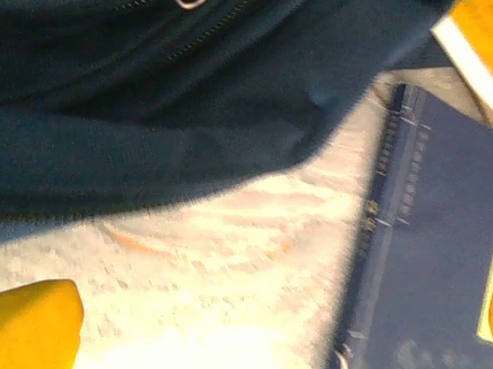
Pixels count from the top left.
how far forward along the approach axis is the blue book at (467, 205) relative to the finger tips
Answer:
4.9 in.
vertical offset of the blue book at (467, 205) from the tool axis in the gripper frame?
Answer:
2.4 in down.
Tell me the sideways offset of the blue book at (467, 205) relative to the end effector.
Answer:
3.7 in to the right.
